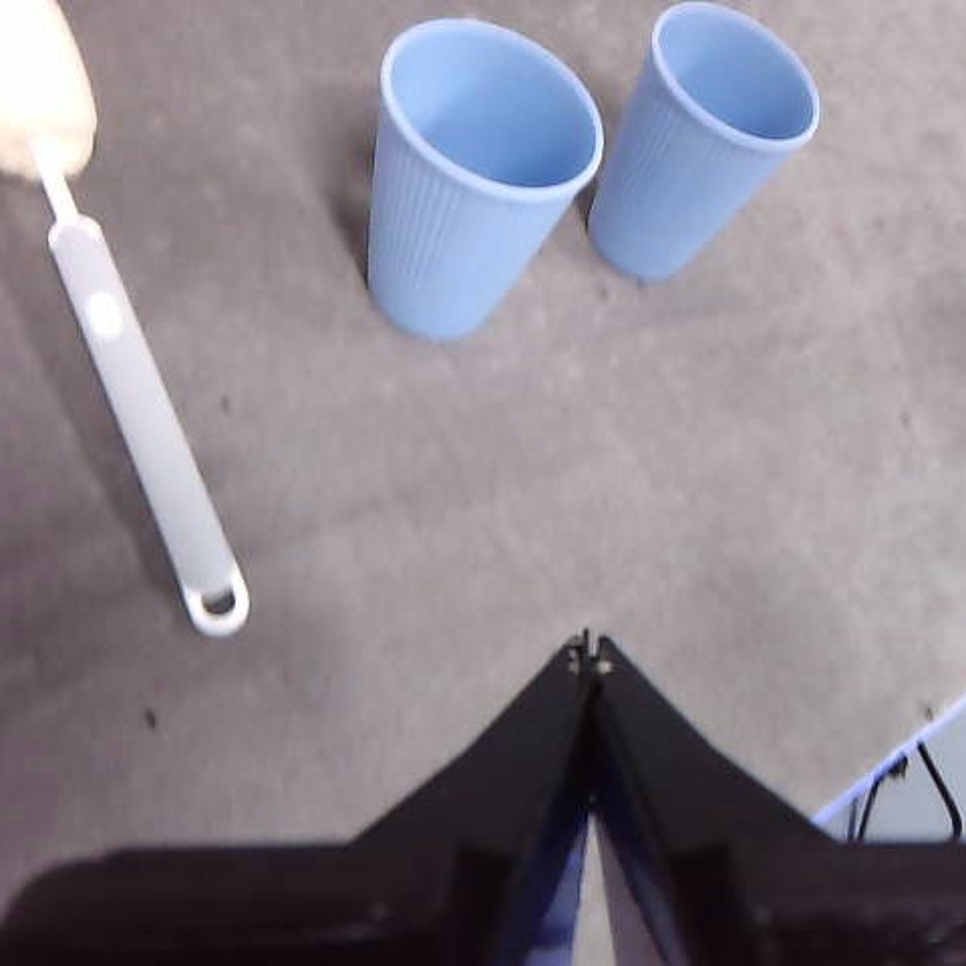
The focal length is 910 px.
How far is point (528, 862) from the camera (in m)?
0.082
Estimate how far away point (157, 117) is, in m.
0.415
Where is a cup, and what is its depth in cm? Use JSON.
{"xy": [709, 85], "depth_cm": 44.2}
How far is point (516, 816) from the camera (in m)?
0.083
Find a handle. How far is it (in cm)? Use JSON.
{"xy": [208, 574], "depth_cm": 32.2}
